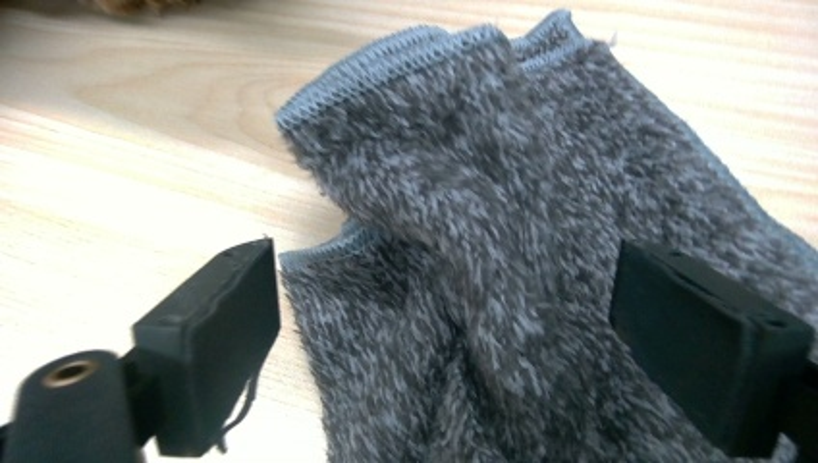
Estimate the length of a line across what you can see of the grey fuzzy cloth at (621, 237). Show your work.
Physical span ≈ 13.0 cm
Opposite edges: (338, 237), (795, 237)
Span in the image = 795 - 338 = 457 px
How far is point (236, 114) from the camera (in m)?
0.170
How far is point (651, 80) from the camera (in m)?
0.156
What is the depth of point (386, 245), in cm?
12.6
